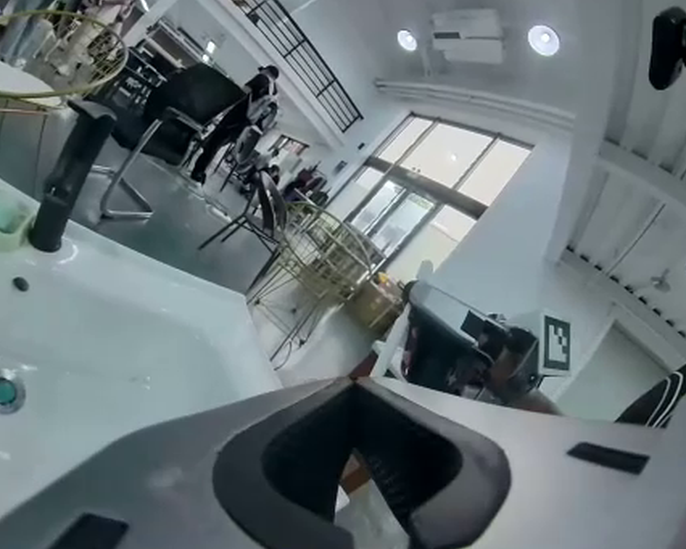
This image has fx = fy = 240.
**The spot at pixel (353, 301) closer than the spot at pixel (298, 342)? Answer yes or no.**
No

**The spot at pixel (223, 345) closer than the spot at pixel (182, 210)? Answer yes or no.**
Yes

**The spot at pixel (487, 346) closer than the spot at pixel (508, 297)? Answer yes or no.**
Yes

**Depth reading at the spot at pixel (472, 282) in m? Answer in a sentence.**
From the lens, the spot at pixel (472, 282) is about 3.29 m away.

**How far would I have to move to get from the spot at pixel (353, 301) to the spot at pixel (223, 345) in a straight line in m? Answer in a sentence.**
The segment joining the spot at pixel (353, 301) and the spot at pixel (223, 345) has a length of 3.17 m.

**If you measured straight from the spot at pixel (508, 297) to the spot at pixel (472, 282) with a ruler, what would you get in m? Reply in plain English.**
Straight-line distance, the spot at pixel (508, 297) to the spot at pixel (472, 282): 0.54 m.

